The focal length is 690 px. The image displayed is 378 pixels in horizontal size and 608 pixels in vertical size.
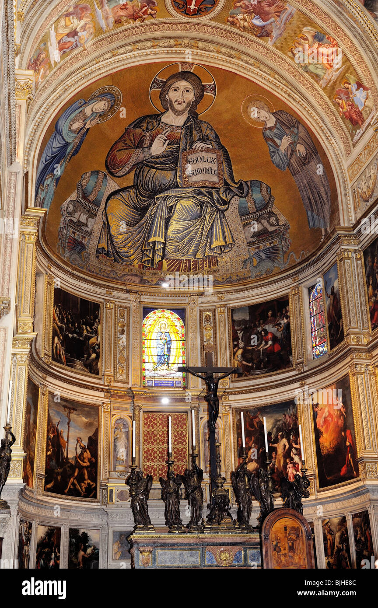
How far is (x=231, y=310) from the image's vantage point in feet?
89.8

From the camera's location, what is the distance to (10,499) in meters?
17.2

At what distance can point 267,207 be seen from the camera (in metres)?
27.1

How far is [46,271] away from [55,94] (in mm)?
5824

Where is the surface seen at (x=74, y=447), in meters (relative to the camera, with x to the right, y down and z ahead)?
(-3.89, 4.87, 23.44)

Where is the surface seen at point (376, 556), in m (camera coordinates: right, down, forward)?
(5.04, 6.77, 18.53)

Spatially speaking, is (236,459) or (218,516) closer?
(218,516)

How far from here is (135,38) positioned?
23812mm

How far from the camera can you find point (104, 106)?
24.7 meters

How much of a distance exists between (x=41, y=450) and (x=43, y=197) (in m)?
8.31

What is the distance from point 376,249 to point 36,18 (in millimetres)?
11922

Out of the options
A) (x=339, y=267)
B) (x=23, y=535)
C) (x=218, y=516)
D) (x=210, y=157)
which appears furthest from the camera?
(x=210, y=157)

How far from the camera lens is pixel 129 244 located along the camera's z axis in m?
27.5

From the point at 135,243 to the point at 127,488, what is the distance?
954 cm

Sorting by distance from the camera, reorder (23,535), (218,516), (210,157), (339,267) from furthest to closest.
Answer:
(210,157)
(339,267)
(23,535)
(218,516)

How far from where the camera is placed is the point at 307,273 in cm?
2525

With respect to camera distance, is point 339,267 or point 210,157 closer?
point 339,267

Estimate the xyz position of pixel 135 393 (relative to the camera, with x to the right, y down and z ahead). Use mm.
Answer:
(-1983, 3321, 25781)

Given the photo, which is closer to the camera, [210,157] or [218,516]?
[218,516]

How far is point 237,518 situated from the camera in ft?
55.5

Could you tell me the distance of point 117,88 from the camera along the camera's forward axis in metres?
24.6

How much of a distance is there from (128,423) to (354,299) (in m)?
9.37

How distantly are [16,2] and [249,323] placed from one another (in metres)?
14.4
